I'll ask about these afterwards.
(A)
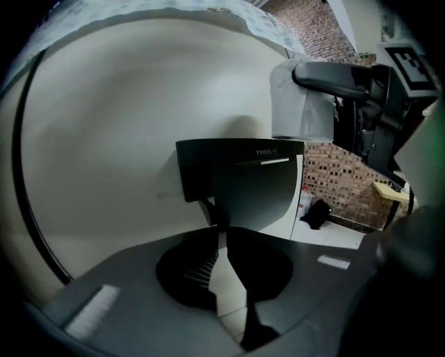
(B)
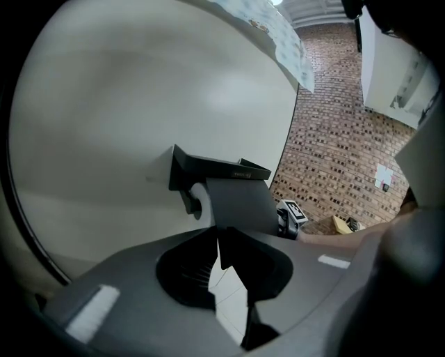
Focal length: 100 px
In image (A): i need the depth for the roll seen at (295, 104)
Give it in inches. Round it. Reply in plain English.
Roughly 4 in from the viewpoint.

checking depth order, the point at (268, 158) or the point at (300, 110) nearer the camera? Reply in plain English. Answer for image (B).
It's the point at (268, 158).

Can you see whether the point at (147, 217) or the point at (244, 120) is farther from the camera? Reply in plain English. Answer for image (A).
Probably the point at (244, 120).

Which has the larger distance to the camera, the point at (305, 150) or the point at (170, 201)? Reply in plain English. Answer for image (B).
Looks like the point at (305, 150).

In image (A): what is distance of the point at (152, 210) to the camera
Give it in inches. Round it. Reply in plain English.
I'd say 6 in.

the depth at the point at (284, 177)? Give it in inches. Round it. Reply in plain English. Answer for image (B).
Roughly 89 in.

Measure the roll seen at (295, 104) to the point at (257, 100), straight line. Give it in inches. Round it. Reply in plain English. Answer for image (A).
I get 6 in.

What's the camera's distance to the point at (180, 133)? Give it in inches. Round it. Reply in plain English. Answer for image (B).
Its depth is about 7 in.

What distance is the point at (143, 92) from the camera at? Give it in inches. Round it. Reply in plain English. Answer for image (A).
5 in or so.

